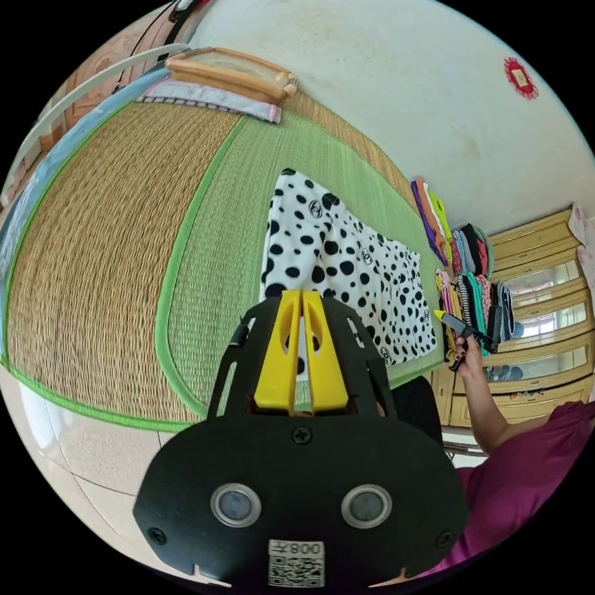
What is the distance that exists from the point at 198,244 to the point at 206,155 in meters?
0.243

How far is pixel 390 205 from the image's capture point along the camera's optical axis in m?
0.785

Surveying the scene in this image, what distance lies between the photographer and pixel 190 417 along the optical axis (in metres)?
0.214

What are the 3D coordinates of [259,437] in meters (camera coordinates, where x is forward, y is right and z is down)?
(0.047, -0.012, 0.044)

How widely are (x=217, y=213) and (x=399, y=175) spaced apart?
1397 mm

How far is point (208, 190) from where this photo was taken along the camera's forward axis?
1.002 feet

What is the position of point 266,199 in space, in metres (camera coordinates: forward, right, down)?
(0.381, -0.073, -0.227)

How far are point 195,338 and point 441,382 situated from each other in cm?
285.9

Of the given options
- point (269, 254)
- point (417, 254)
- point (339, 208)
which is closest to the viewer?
point (269, 254)

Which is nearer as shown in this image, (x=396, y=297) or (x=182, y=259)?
(x=182, y=259)

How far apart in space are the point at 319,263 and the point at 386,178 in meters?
0.926

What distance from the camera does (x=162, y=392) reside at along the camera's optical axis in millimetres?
205

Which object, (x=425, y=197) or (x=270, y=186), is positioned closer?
(x=270, y=186)

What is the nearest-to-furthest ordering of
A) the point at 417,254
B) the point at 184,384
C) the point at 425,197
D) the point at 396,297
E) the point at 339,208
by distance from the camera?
the point at 184,384
the point at 339,208
the point at 396,297
the point at 417,254
the point at 425,197

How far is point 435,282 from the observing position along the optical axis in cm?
98.4

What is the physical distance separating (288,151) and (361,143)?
69.6 centimetres

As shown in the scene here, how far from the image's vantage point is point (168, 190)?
26.3cm

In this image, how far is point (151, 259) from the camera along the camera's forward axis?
0.236 m

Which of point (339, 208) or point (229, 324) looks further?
point (339, 208)

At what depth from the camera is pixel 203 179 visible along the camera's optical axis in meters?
0.303

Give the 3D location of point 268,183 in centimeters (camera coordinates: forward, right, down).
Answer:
(39.4, -7.4, -28.0)

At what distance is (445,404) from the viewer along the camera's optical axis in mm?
1713

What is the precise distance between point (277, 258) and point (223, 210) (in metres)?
0.148
